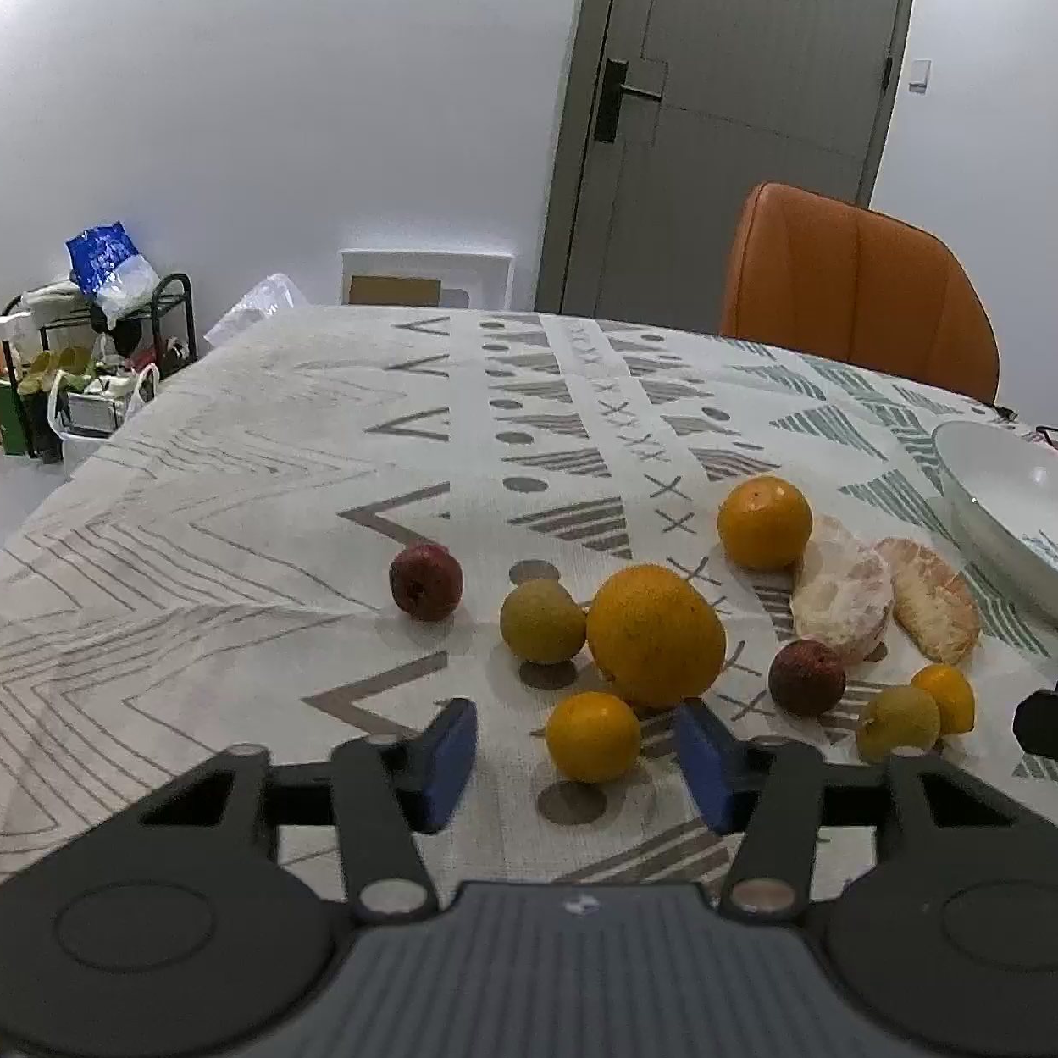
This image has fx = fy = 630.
<question>Which of the two, the small red fruit at pixel x=423, y=575 or the small orange fruit at pixel x=766, y=514, is longer in real life?
[A] the small red fruit
[B] the small orange fruit</question>
<answer>[B] the small orange fruit</answer>
<question>Does the large round orange at pixel x=653, y=637 come in narrower than 4.1 in?
[A] Yes
[B] No</question>
<answer>[A] Yes</answer>
<question>Would the small orange fruit at pixel x=766, y=514 have to shift to the right or to the left to be centred horizontally in the shot?
[A] right
[B] left</question>
<answer>[B] left</answer>
<question>Locate the small red fruit at pixel x=423, y=575 first; is the large round orange at pixel x=653, y=637 on its left or right side in the image?
[A] right
[B] left</question>
<answer>[A] right</answer>
